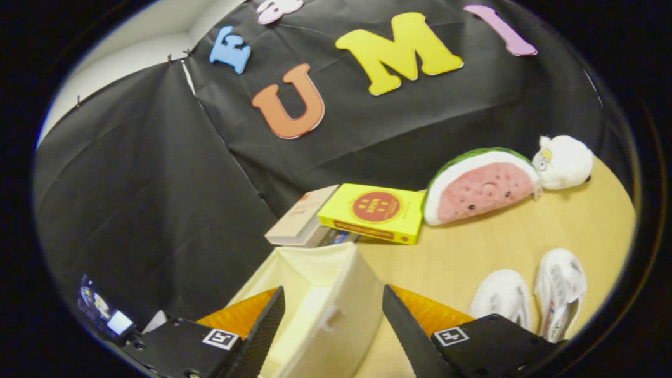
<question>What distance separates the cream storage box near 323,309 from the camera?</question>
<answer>0.19 m</answer>
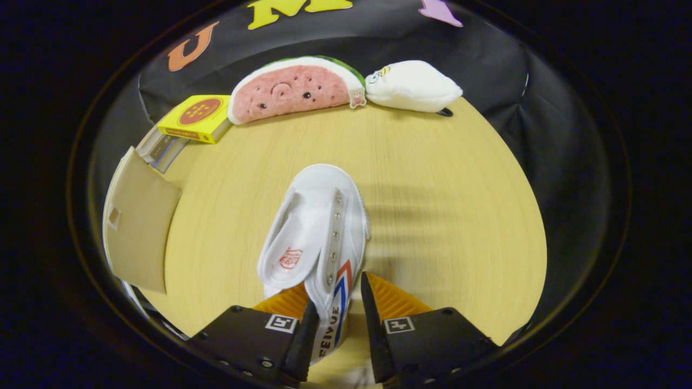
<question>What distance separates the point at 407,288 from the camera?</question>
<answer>0.15 m</answer>
